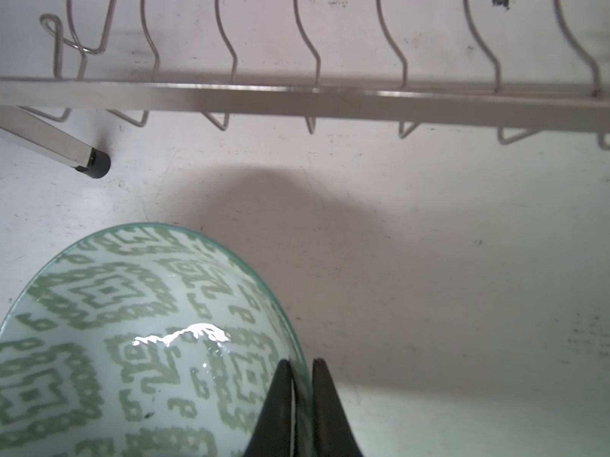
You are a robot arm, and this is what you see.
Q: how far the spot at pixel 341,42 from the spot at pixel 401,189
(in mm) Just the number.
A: 88
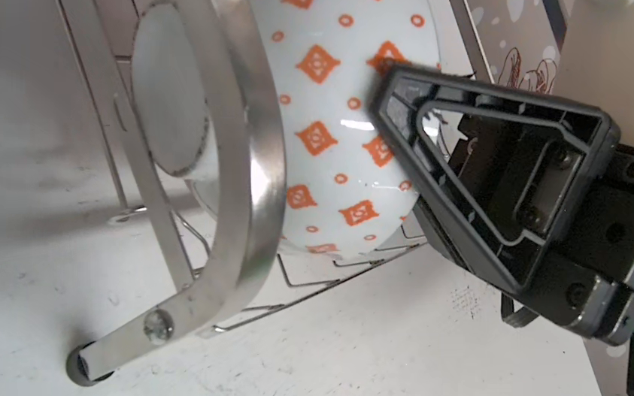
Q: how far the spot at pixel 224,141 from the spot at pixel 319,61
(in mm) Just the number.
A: 36
